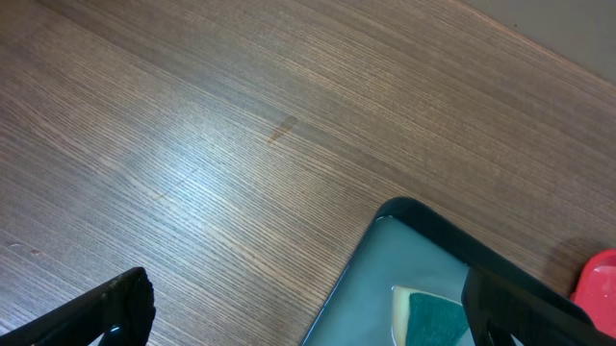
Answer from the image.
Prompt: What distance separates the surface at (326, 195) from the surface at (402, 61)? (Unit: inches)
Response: approx. 6.8 in

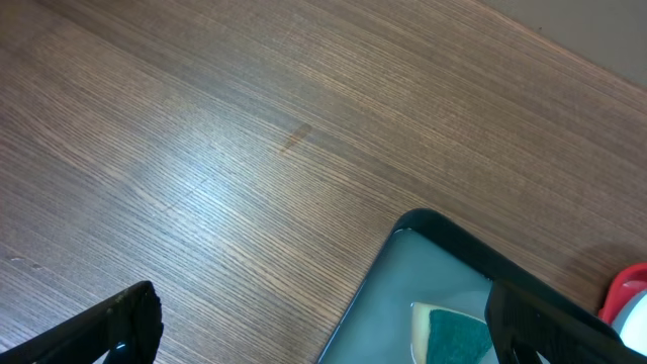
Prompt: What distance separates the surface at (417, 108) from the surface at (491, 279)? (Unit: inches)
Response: approx. 6.6 in

